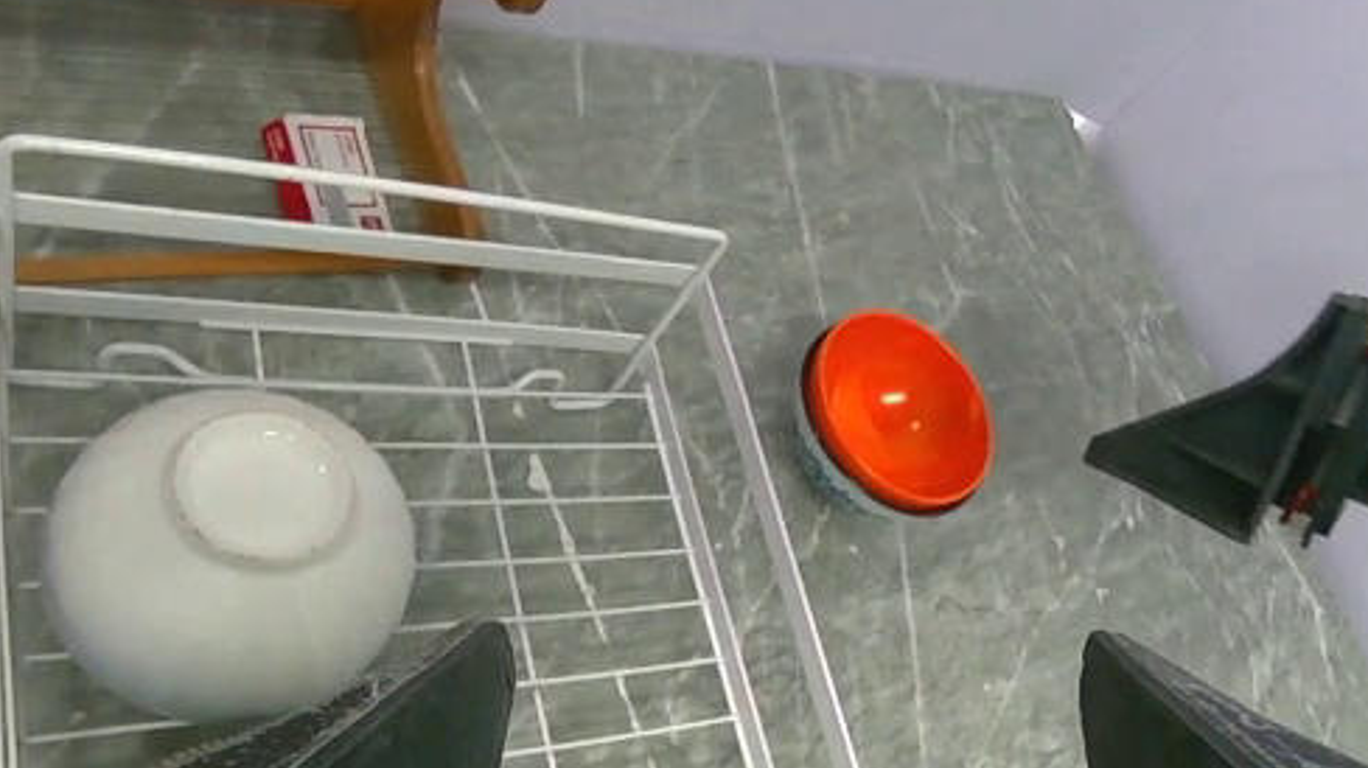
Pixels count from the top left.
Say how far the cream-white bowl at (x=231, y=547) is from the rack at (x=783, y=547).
I'd say 23.4 cm.
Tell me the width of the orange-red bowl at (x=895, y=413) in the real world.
11.5 cm
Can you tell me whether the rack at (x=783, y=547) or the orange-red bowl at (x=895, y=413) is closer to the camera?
Closer: the rack
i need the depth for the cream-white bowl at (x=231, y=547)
The depth is 32.8 cm.
